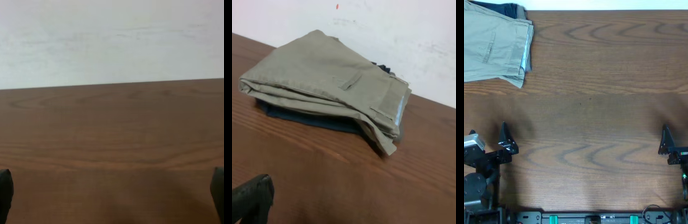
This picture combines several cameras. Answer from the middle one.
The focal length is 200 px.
forward reach from fingertips to the dark blue garment at (314, 119) (centimetres): 25
the dark blue garment at (314, 119) side relative to gripper (left/right): left
